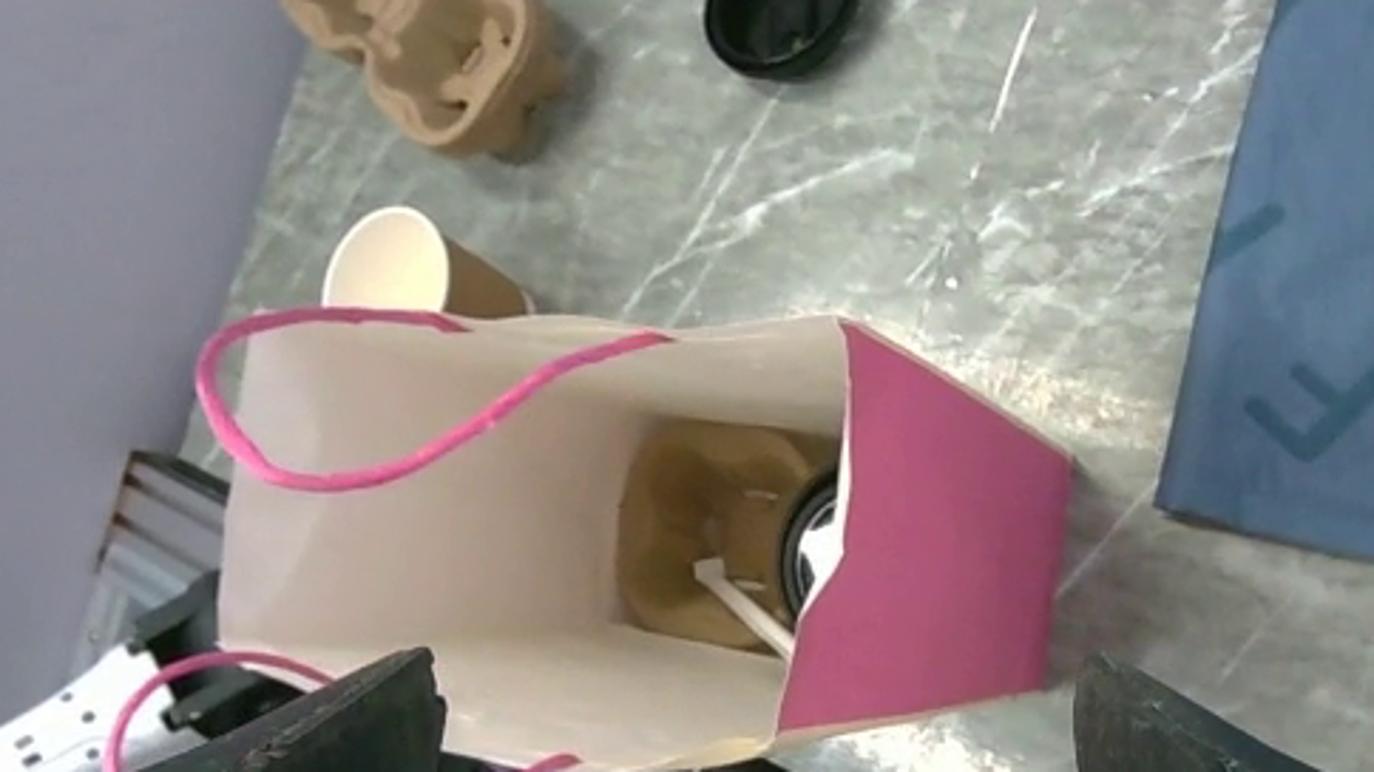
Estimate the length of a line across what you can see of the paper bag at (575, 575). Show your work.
True span: about 32.2 cm
Edge pixels: (268, 649), (1066, 457)
Apparent span = sqrt((1066 - 268)^2 + (649 - 457)^2) = 821 px
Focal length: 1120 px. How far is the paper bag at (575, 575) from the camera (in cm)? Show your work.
Depth = focal length * true span / apparent span = 1120 * 32.2 / 821 = 43.9 cm
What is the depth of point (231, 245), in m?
0.809
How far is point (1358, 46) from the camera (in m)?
0.467
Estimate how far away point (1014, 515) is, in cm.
42.3
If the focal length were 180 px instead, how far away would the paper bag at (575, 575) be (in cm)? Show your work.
Depth = focal length * true span / apparent span = 180 * 32.2 / 821 = 7.1 cm
